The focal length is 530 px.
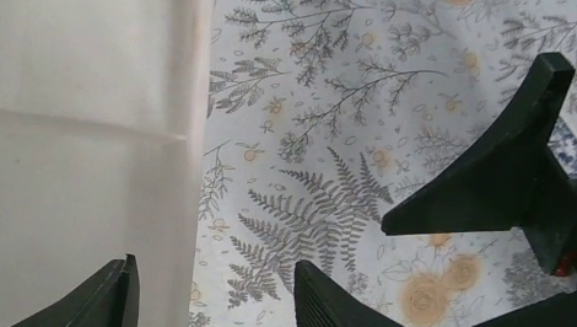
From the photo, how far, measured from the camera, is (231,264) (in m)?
0.392

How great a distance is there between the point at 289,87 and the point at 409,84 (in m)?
0.103

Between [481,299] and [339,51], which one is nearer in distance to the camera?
[339,51]

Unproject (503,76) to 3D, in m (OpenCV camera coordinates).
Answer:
(0.180, -0.072, 0.479)

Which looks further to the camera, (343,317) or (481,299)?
(481,299)

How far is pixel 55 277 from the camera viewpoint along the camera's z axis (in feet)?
0.555

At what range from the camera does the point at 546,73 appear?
10.46 inches

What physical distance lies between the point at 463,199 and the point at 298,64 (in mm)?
175

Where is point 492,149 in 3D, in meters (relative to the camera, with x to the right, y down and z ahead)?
(0.102, -0.007, 0.284)

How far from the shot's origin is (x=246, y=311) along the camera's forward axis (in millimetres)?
393

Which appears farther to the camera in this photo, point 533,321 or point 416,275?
point 416,275

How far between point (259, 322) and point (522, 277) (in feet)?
0.776

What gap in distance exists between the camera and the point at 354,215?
0.427 meters

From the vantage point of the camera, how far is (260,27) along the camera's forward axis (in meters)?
0.410

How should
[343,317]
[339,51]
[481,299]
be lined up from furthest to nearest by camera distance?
[481,299] > [339,51] > [343,317]

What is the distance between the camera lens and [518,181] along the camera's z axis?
0.969 ft

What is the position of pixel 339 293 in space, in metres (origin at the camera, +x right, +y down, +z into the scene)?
(0.011, 0.028, 0.113)

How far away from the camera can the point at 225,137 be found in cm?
39.6

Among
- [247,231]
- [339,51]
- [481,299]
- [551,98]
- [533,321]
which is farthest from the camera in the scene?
[481,299]

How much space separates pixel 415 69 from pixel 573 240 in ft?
0.716

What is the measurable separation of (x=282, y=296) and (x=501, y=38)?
0.287 m

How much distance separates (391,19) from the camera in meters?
0.446

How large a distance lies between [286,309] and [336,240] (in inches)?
2.63
